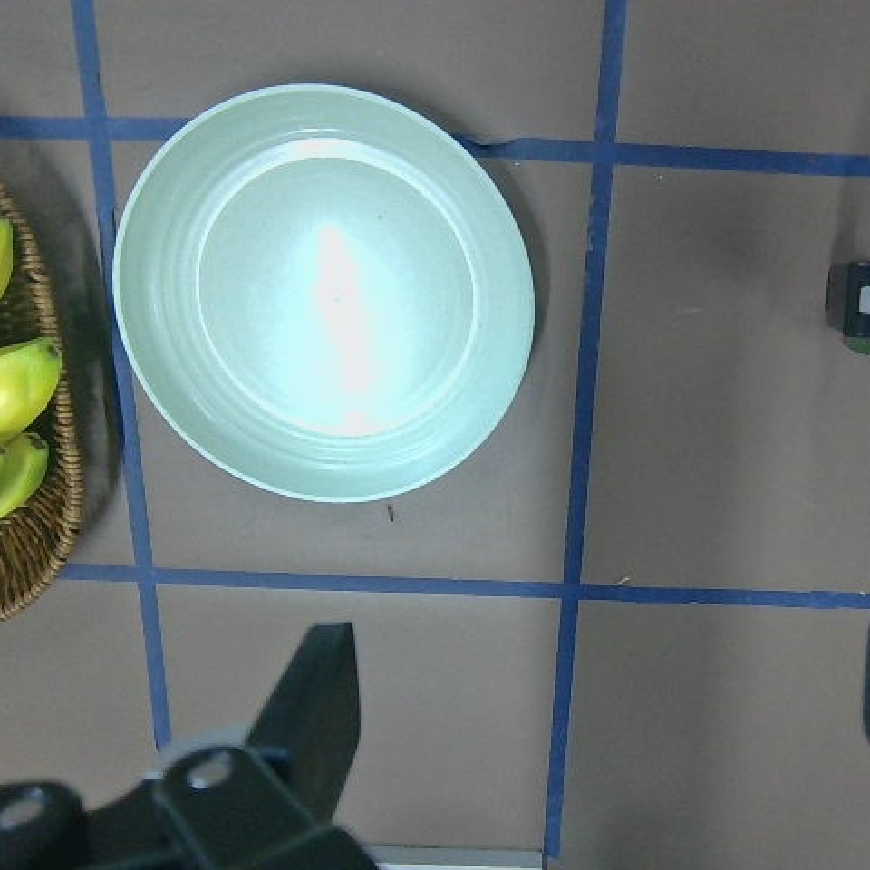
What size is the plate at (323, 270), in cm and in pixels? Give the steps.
Physical span ≈ 19.4 cm
Opposite edges: (115, 293), (531, 293)
Span in the image = 531 − 115 = 416 px
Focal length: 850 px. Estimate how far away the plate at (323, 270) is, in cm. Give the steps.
Depth = focal length × physical span / span in the image = 850 × 19.4 / 416 = 39.6 cm
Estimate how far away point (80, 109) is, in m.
0.392
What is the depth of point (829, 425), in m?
0.450
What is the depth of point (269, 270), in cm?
41.1
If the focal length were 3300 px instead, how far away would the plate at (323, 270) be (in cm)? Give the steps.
Depth = focal length × physical span / span in the image = 3300 × 19.4 / 416 = 153.9 cm
